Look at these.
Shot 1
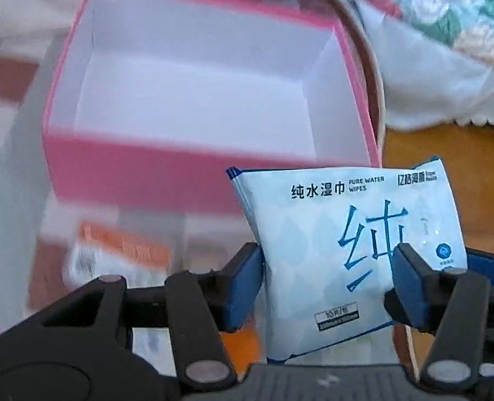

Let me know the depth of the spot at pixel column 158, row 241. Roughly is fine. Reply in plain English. Roughly 360 millimeters from the viewpoint.
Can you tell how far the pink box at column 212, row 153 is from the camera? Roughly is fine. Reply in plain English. 293 millimeters from the camera.
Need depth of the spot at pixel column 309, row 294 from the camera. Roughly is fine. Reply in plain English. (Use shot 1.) The spot at pixel column 309, row 294 sits about 135 millimeters away.
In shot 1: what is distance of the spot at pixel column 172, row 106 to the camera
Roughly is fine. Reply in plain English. Depth: 430 millimeters.
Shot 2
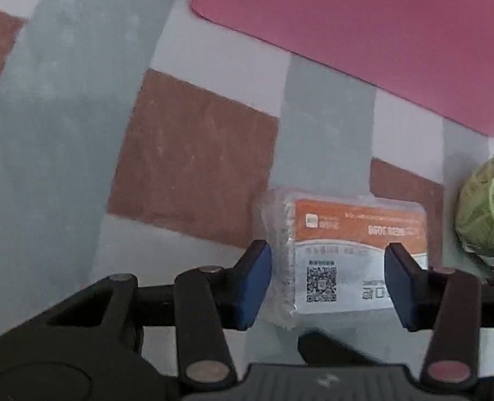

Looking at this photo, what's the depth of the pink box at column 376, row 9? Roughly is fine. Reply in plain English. Its depth is about 163 millimeters.
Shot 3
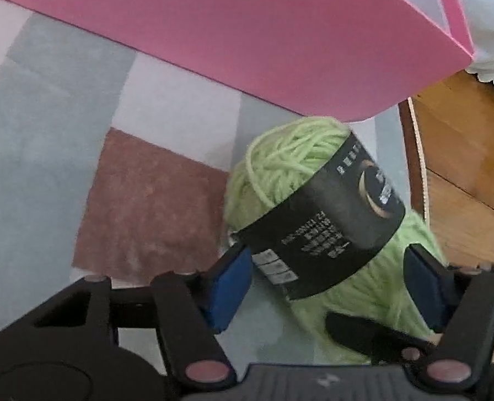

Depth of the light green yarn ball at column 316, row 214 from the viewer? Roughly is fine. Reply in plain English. 146 millimeters, roughly.
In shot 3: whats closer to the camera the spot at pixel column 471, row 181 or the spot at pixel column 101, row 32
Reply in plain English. the spot at pixel column 101, row 32
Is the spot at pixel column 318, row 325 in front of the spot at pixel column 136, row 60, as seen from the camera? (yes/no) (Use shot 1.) Yes
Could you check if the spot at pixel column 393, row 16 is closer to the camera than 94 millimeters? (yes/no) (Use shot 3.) No
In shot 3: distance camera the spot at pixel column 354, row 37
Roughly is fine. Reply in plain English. The depth is 179 millimeters.
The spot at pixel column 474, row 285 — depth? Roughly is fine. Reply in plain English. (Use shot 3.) Somewhere near 85 millimeters.
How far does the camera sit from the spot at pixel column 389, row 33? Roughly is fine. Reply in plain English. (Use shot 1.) It's 426 millimeters away.
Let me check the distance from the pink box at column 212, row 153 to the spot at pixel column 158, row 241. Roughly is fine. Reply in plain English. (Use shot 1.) approx 111 millimeters
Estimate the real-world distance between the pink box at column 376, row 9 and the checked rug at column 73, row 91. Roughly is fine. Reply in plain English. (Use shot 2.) Estimated: 137 millimeters.
